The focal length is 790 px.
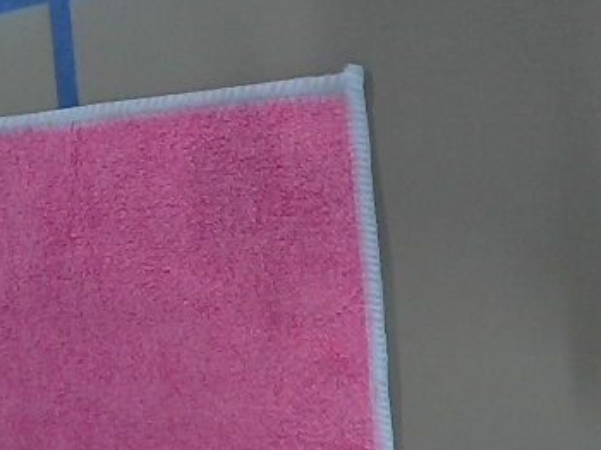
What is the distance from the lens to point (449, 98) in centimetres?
24.2

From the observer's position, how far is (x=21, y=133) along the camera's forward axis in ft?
1.058

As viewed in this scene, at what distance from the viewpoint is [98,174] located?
305 millimetres

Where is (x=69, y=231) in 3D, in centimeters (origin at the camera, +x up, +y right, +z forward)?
(-0.2, -8.9, 31.3)

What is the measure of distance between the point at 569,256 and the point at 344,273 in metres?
0.072

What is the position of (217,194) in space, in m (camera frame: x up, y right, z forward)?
(0.011, -0.029, 0.281)

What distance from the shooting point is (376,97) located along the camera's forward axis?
0.253m

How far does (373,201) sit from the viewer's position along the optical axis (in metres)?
0.255

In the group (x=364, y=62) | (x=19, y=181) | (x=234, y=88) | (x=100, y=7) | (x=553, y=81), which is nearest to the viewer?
(x=553, y=81)

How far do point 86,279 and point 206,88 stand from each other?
8.8 centimetres

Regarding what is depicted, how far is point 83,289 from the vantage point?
1.019ft

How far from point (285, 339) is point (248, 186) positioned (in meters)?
0.054

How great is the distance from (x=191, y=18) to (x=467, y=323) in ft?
0.470

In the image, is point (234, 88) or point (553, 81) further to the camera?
point (234, 88)

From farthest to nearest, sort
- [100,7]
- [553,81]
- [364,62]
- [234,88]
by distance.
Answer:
1. [100,7]
2. [234,88]
3. [364,62]
4. [553,81]

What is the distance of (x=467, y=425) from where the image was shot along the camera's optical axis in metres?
0.245

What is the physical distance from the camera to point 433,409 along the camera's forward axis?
9.86 inches

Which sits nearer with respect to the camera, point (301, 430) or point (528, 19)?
point (528, 19)

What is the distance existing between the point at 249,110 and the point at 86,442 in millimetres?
147

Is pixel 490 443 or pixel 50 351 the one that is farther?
pixel 50 351

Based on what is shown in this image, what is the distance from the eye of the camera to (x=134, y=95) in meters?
0.297

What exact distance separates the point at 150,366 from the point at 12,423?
78 millimetres

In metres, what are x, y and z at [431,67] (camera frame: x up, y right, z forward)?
(0.049, 0.041, 0.244)
